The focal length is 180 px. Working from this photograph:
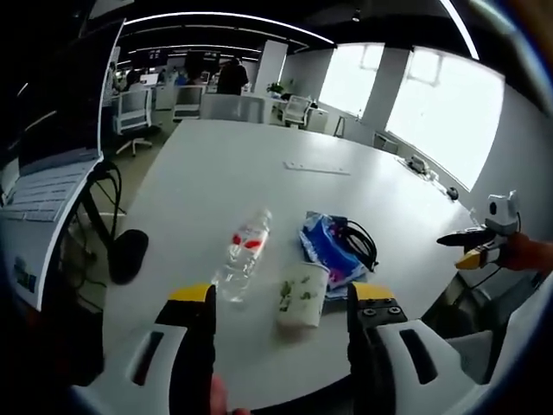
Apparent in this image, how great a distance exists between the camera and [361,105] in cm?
300.6

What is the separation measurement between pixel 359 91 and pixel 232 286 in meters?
4.033

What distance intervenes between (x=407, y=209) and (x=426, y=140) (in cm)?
232.1

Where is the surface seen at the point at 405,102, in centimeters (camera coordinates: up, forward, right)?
(168.6, 210.3, 200.0)

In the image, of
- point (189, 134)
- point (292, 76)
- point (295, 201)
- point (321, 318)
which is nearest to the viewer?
point (321, 318)

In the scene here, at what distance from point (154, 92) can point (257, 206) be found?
5310 millimetres

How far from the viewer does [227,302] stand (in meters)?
0.223

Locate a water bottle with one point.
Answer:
(243, 253)

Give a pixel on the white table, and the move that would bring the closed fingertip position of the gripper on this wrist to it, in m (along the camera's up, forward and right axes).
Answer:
(259, 173), offset (0.148, 0.409, -0.065)

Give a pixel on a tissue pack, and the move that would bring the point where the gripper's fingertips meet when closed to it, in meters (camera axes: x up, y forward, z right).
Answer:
(329, 251), offset (-0.027, 0.180, 0.085)

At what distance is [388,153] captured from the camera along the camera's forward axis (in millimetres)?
1510

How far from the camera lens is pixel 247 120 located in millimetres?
1068

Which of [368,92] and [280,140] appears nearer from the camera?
[280,140]

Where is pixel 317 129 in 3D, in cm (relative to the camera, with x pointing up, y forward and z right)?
(158.0, 346.8, 72.0)

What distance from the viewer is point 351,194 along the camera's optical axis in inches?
22.59

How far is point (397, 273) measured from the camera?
0.333m

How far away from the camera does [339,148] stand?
102.8 cm

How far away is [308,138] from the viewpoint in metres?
0.998

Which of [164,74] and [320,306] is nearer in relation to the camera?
[320,306]

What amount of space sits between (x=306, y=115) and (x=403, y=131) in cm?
184.4
